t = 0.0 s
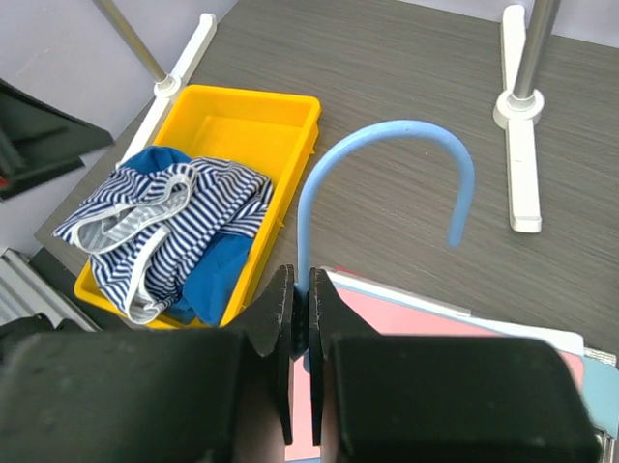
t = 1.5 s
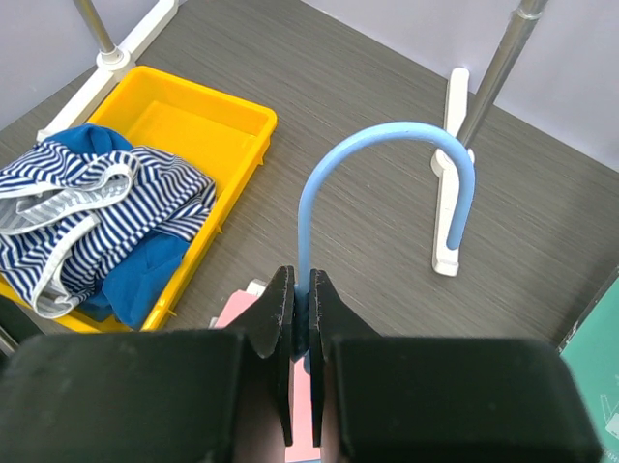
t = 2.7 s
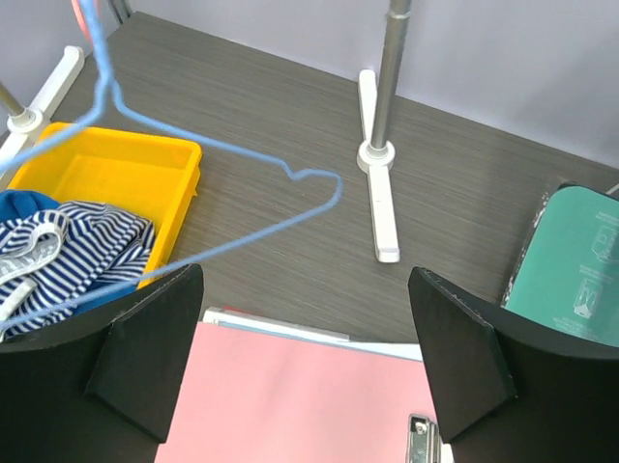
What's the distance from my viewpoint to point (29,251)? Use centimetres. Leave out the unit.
41.9
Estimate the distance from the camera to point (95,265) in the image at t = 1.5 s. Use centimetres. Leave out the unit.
43.8
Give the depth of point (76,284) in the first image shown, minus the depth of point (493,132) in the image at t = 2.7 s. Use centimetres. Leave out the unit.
-13.7
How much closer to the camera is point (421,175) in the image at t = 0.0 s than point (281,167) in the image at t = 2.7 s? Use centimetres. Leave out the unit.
9.1
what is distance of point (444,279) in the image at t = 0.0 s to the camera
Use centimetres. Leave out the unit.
46.1
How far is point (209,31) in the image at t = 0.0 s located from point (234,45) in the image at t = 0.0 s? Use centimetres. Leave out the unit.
6.5
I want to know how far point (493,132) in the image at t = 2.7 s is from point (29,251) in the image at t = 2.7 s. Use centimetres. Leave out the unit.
70.2
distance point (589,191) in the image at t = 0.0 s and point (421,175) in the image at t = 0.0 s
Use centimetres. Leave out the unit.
20.2
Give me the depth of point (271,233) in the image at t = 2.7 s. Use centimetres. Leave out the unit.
56.2
